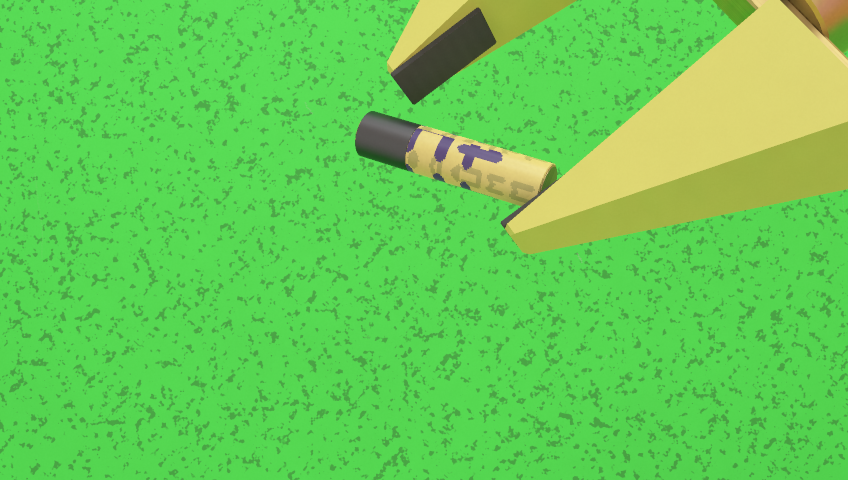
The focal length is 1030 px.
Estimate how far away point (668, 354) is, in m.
0.419
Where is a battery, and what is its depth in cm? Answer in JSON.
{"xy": [453, 158], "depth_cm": 21.7}
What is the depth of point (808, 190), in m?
0.212
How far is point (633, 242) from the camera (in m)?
0.424
